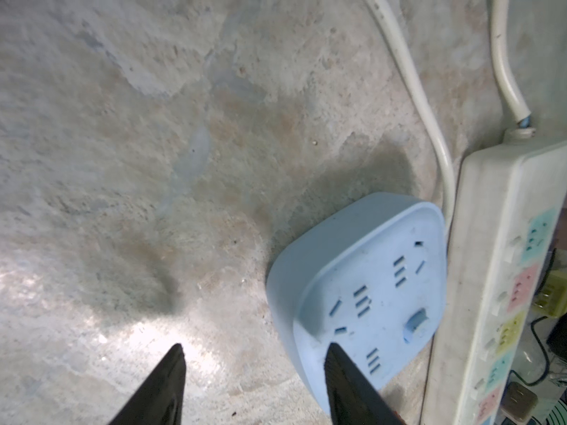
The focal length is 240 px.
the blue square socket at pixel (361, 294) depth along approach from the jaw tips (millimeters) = 17
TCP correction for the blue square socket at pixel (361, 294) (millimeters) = right 47 and up 12
